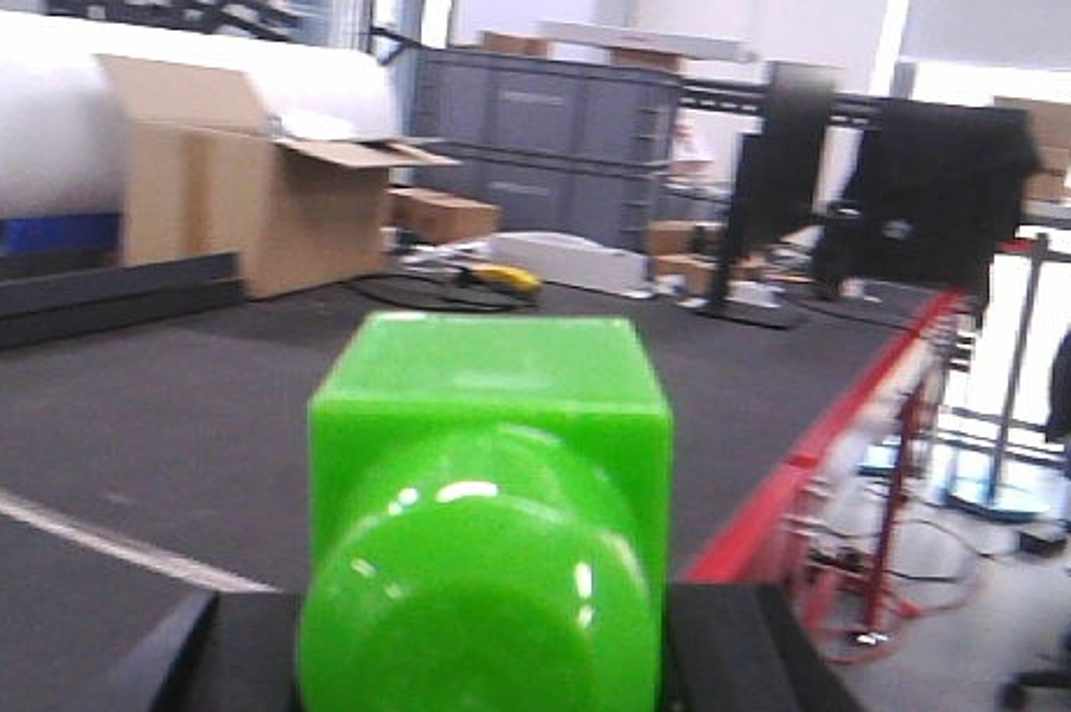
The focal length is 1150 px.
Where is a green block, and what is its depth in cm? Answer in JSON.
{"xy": [485, 506], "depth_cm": 9.3}
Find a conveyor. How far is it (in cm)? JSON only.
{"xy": [1, 433], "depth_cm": 109.7}
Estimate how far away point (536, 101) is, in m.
3.048
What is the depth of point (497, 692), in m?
0.090
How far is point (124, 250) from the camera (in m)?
1.789
